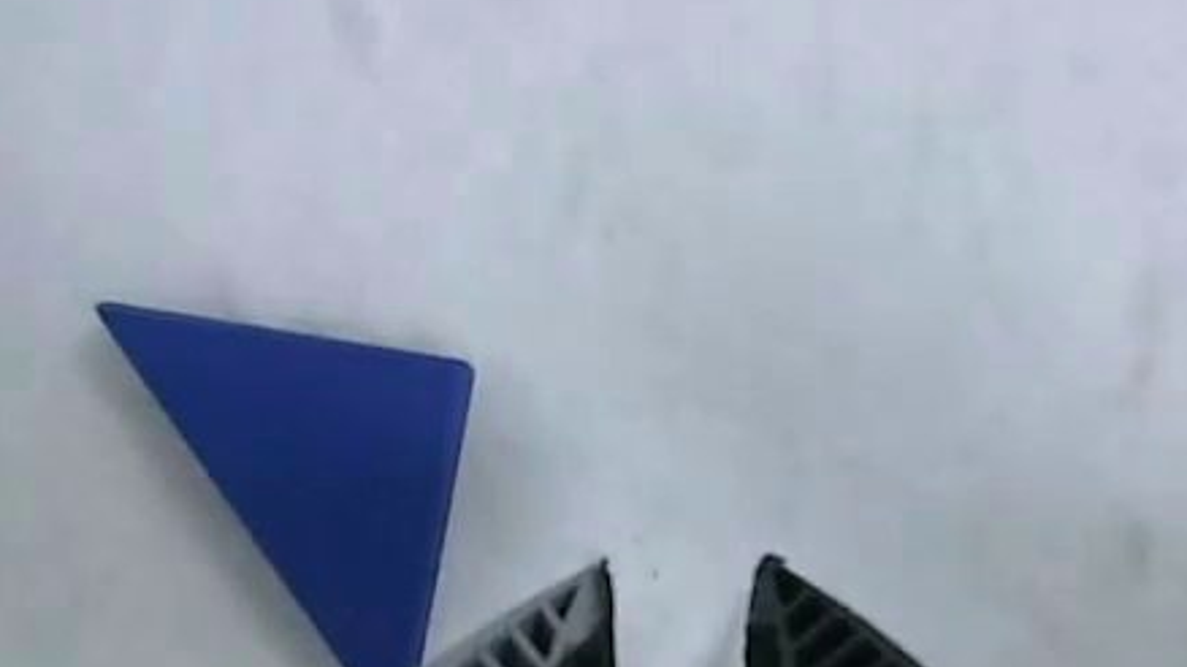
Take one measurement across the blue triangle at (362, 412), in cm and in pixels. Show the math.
True size ≈ 3.0 cm
Edges: (231, 505), (439, 358)
Apparent size = sqrt((439 - 231)^2 + (505 - 358)^2) = 255 px
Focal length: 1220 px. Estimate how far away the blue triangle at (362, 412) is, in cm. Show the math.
Distance from the camera = focal length * true size / apparent size = 1220 * 3.0 / 255 = 14.4 cm
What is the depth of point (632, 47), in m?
0.16
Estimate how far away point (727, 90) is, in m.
0.16
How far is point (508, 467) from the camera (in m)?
0.15
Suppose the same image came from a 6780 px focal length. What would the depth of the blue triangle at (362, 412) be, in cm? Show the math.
Distance from the camera = focal length * true size / apparent size = 6780 * 3.0 / 255 = 79.8 cm
